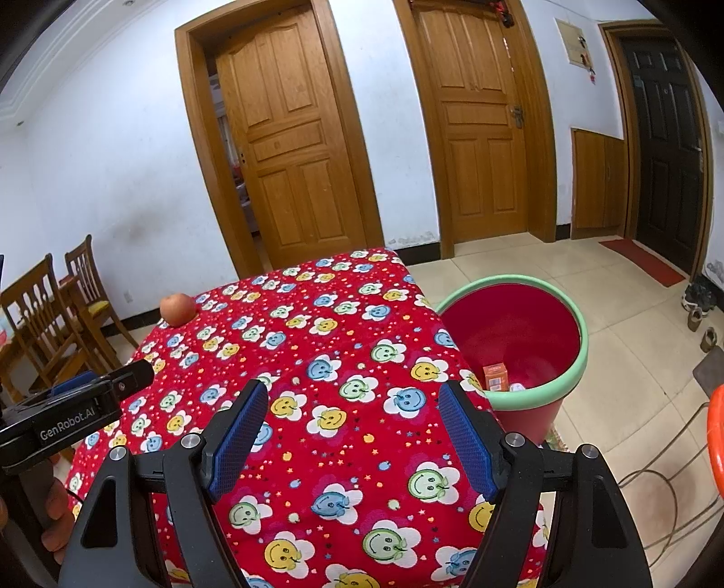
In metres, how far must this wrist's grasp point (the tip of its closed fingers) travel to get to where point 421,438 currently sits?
0.116

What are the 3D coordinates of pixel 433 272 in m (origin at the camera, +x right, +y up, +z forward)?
(0.465, 0.222, 1.620)

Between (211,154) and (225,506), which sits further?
(211,154)

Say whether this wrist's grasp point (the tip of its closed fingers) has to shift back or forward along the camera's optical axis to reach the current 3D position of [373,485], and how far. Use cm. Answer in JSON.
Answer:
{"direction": "forward", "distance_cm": 5.0}

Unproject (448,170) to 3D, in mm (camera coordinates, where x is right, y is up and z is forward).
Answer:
(617, 928, 1625)

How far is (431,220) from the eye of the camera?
160.6 centimetres

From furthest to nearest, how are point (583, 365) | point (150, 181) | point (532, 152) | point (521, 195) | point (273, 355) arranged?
point (521, 195) > point (532, 152) > point (150, 181) > point (273, 355) > point (583, 365)

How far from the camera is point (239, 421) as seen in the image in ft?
0.272

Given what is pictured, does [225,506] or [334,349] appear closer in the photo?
[225,506]

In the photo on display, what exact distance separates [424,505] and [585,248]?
222.2cm

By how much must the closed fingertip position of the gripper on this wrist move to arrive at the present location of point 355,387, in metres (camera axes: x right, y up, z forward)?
(-0.001, -0.041, 0.140)

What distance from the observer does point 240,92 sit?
135.8 cm

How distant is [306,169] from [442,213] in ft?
3.008

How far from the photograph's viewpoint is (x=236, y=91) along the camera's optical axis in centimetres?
134.9

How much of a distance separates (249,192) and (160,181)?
669mm

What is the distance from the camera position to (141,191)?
132.3cm

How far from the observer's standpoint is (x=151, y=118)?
1073 millimetres

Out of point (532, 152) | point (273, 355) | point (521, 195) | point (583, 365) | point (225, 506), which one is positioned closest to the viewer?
point (225, 506)

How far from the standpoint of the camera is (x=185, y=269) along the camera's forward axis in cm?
166.6

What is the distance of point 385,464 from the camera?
0.636 feet

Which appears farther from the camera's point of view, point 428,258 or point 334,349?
point 428,258

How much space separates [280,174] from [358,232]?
0.675m

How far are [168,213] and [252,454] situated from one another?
5.985 feet

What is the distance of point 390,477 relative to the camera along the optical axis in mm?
183

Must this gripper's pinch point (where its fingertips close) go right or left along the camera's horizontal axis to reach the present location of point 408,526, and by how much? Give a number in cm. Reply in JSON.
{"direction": "right", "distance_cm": 3.5}

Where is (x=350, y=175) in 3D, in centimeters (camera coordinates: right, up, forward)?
(-3.1, 83.8, 161.1)

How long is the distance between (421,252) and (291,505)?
5.530 feet
